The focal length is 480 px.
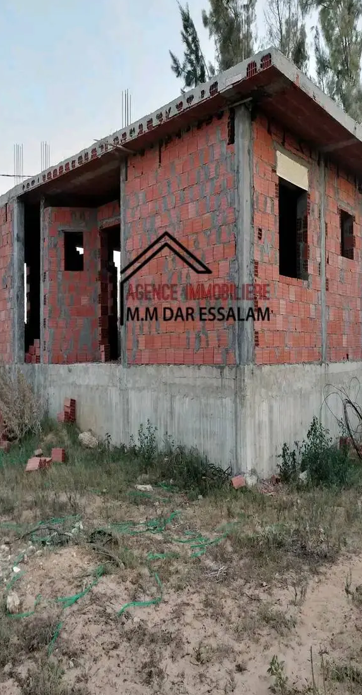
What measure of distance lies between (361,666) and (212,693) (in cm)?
78

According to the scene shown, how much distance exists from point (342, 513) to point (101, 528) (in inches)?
88.1

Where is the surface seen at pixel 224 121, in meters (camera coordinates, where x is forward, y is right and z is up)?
(5.47, 0.50, 2.62)

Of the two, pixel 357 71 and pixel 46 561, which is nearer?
pixel 46 561

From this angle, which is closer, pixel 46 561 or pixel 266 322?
pixel 46 561

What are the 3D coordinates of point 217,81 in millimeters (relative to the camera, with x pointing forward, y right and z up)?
(5097, 396, 2871)

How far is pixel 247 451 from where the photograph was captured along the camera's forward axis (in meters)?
5.32

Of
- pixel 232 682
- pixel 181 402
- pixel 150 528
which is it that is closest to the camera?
pixel 232 682

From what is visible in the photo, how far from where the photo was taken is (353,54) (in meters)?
14.1

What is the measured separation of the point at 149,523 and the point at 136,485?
1.08 m

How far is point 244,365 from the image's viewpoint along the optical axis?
17.5ft

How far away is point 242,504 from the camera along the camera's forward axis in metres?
4.74

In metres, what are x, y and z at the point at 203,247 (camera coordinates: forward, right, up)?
(5.77, 0.27, 1.21)

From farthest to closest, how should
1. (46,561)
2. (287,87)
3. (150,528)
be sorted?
1. (287,87)
2. (150,528)
3. (46,561)

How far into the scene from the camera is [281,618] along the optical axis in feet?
9.61

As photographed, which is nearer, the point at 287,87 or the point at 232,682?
the point at 232,682

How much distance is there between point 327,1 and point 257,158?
12523mm

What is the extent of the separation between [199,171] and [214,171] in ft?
0.83

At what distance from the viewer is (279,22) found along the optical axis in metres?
14.9

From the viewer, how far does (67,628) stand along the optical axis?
2.83 m

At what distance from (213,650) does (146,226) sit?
515 centimetres

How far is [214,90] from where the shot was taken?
5.12 meters

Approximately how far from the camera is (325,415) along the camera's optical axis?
709 centimetres
